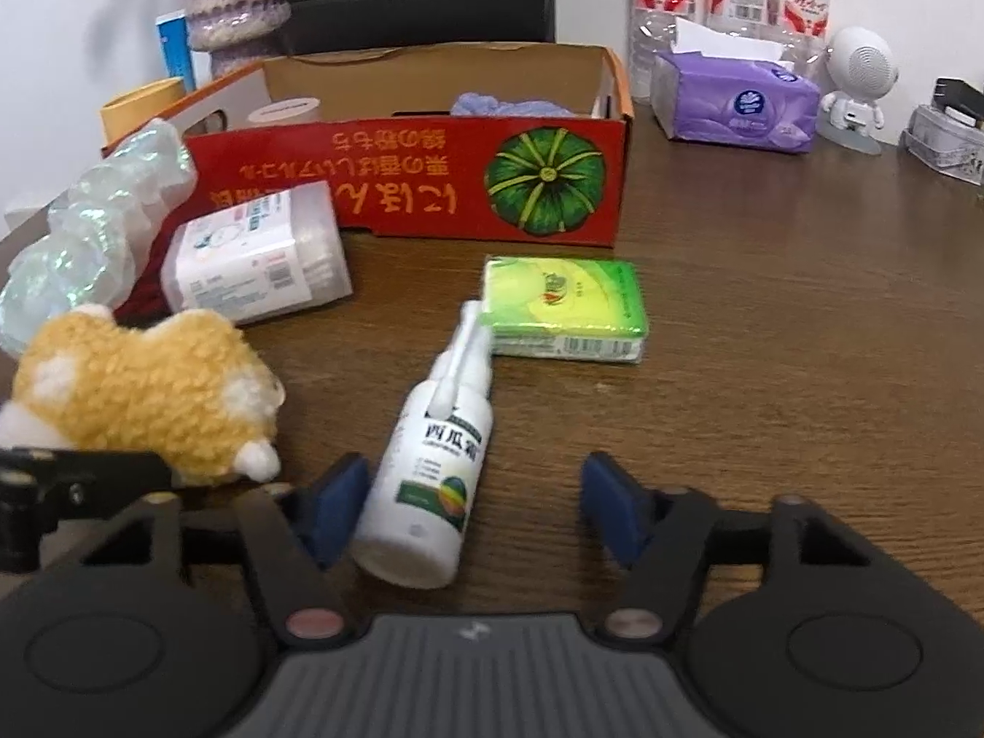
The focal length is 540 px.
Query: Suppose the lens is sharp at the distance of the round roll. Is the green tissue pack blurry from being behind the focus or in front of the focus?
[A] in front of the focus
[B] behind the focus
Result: [A]
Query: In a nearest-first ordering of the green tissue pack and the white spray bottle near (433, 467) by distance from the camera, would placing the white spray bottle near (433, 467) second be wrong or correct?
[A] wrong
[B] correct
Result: [A]
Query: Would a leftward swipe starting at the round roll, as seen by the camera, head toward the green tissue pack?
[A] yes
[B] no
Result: [B]
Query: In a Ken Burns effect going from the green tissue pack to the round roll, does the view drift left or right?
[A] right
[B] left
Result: [B]
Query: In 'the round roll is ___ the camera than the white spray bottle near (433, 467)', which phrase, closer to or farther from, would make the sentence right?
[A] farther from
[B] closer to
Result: [A]
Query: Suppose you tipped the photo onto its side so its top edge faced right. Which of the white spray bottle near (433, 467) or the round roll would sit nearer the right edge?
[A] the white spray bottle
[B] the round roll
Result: [B]
